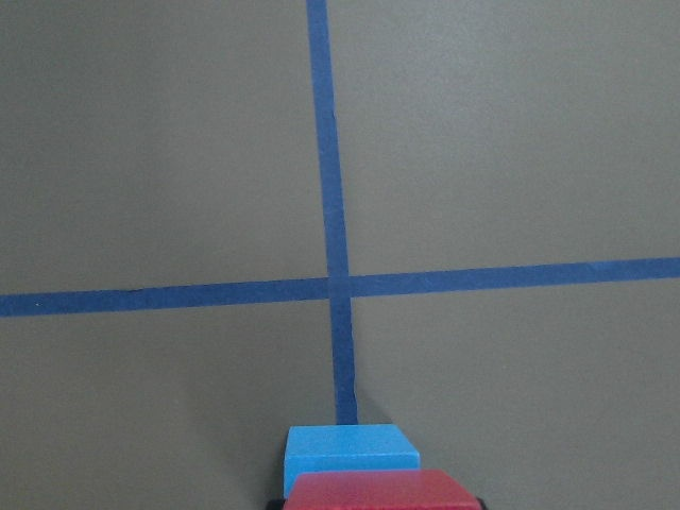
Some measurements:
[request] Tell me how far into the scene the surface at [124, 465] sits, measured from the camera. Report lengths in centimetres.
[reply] In this image, the depth of the surface at [124, 465] is roughly 21.9 cm.
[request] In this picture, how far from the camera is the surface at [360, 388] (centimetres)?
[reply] The distance from the camera to the surface at [360, 388] is 22.7 cm.
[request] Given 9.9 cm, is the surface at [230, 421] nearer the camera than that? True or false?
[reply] False
